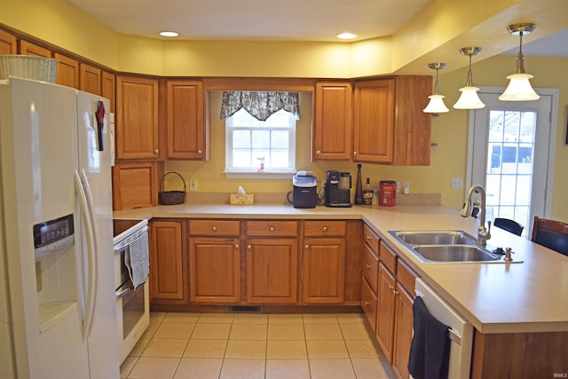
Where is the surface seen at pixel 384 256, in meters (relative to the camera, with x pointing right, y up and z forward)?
(0.67, -0.45, 2.84)

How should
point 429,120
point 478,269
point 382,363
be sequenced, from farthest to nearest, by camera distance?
1. point 429,120
2. point 382,363
3. point 478,269

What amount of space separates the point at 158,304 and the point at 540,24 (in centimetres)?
334

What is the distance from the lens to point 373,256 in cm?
316

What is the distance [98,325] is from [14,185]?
0.88 metres

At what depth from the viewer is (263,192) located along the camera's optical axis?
413 cm

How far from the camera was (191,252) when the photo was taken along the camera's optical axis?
356 centimetres

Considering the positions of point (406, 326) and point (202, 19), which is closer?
point (406, 326)

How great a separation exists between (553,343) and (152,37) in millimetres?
3458

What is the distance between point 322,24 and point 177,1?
106 centimetres

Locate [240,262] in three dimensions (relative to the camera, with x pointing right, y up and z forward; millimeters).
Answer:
(-370, -612, 3578)

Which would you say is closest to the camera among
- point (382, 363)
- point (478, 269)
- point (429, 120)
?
point (478, 269)

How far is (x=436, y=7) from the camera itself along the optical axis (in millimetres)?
2523

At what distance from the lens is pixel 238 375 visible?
8.95 ft

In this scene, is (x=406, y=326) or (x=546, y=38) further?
(x=546, y=38)

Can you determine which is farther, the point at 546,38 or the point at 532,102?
the point at 532,102

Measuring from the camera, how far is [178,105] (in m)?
3.76

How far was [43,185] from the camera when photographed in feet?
5.14

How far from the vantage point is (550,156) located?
4156 millimetres

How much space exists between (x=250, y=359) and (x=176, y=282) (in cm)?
103

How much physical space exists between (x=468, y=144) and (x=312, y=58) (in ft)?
5.58

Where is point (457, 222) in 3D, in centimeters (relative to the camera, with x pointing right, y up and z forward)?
(128, -24, 314)

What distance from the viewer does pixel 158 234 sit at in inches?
139
